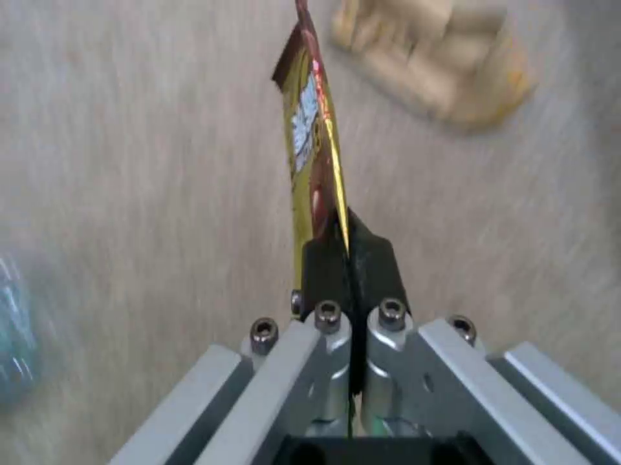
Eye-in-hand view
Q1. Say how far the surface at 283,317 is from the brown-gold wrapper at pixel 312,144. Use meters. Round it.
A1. Close to 0.11 m.

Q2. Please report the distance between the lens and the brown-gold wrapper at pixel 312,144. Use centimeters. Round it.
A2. 15 cm.

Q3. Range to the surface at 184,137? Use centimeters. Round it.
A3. It's 27 cm away.

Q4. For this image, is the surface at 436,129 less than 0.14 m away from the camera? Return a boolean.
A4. False

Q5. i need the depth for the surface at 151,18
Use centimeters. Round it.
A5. Estimated at 33 cm.

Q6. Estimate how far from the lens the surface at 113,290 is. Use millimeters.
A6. Looks like 224 mm.

